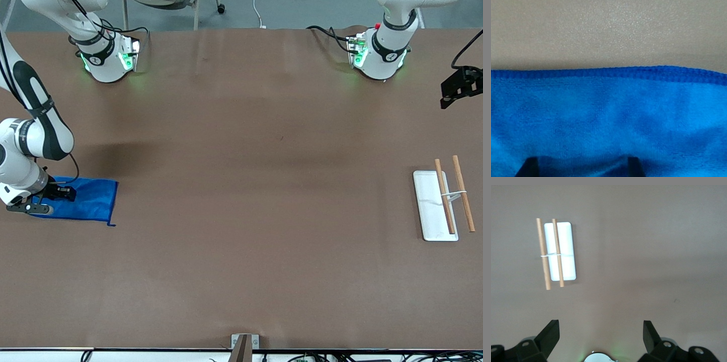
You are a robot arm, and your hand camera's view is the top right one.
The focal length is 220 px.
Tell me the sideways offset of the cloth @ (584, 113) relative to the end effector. 2 mm to the right
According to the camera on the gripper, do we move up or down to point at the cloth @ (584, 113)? up
